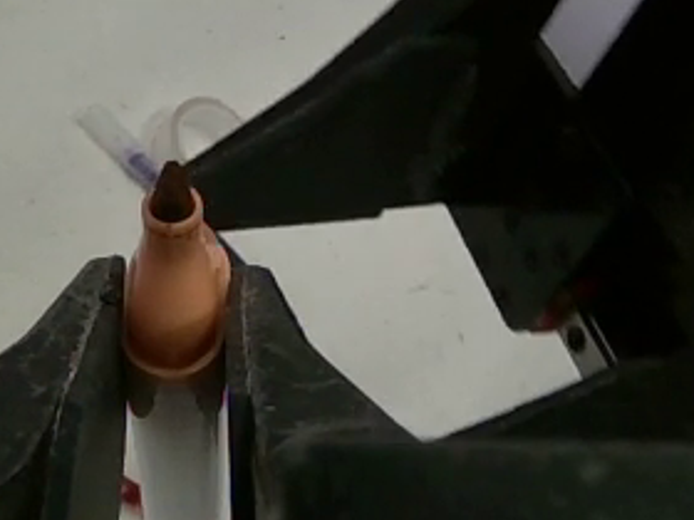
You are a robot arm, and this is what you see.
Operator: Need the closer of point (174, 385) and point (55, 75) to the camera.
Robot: point (174, 385)
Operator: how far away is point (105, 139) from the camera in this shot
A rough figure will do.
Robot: 45 cm
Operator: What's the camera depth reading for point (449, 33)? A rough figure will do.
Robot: 20 cm
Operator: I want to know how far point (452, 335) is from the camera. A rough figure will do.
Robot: 55 cm
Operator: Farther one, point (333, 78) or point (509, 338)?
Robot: point (509, 338)
